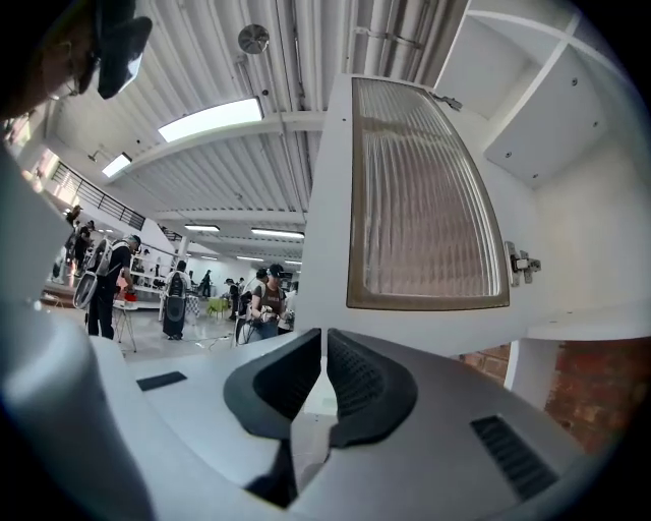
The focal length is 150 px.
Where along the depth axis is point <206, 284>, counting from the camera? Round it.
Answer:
~369 cm.
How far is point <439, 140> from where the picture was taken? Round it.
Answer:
~17 cm.
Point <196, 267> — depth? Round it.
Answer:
~388 cm.
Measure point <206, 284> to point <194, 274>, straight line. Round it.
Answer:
~67 cm.
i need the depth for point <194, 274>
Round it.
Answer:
~382 cm.
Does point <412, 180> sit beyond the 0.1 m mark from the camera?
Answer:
Yes.
